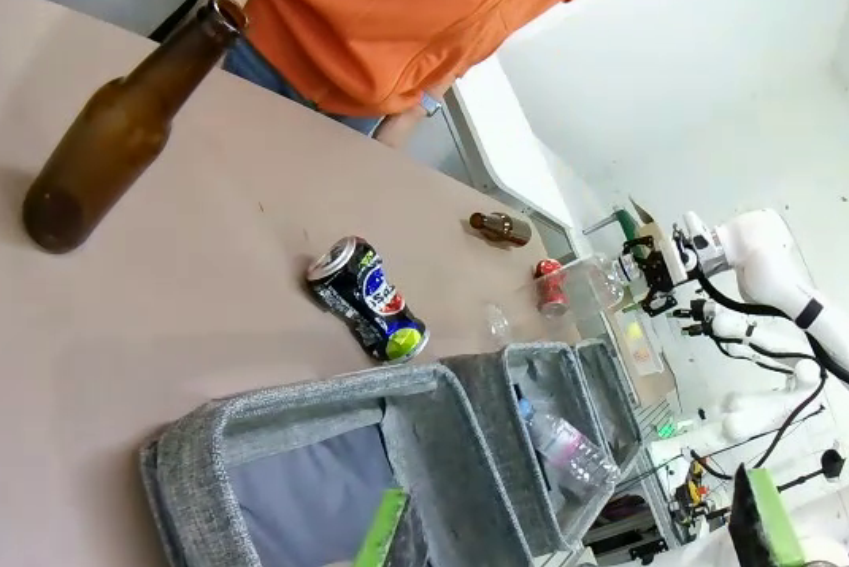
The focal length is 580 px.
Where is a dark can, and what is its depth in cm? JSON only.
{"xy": [348, 285], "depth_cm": 51.3}
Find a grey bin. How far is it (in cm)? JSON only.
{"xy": [440, 456], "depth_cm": 52.9}
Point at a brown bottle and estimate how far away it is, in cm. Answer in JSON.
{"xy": [119, 131], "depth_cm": 23.8}
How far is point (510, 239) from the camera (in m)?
1.033
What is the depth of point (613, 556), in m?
2.288
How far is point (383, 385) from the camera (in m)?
0.423
